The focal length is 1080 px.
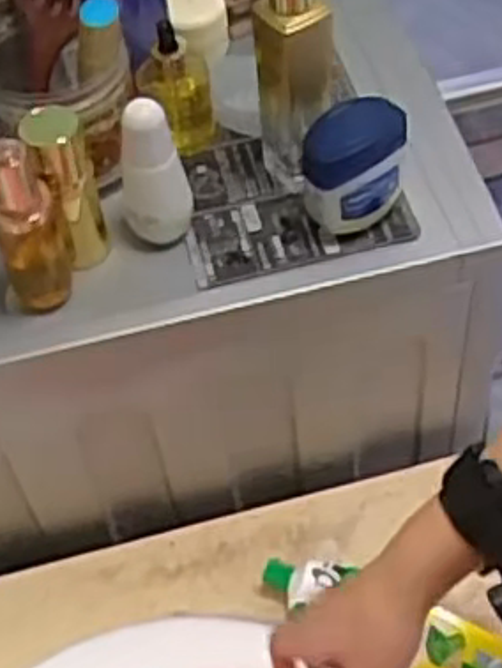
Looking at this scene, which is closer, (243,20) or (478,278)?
(478,278)

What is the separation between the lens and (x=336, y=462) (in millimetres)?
860

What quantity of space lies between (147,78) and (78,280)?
6.19 inches

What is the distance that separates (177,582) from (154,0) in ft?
1.416

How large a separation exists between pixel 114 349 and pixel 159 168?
0.383ft

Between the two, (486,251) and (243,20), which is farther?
(243,20)

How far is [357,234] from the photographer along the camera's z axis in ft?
2.298

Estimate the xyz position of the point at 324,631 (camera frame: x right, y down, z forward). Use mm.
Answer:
(39, 157, 598)

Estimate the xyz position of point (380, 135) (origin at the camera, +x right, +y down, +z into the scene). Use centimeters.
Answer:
(7.9, -12.1, 64.6)

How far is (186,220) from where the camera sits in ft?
2.273

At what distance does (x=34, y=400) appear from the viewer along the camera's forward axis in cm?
70.5

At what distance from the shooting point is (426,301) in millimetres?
714

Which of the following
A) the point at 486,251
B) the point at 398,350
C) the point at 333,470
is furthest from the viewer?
the point at 333,470

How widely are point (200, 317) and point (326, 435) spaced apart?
0.203 metres

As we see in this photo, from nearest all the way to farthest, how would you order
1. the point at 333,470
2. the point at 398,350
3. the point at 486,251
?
the point at 486,251, the point at 398,350, the point at 333,470

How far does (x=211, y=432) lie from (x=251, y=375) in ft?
0.230

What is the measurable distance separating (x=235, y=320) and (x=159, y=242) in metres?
0.073

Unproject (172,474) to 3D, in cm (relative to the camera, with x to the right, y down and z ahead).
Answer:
(-5.9, 10.4, 83.1)

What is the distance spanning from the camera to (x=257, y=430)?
81.1 cm

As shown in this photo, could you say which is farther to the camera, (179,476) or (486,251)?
(179,476)

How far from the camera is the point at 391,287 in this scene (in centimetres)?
69.6

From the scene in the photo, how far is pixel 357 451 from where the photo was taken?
85.5 cm

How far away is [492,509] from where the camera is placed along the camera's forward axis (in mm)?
553
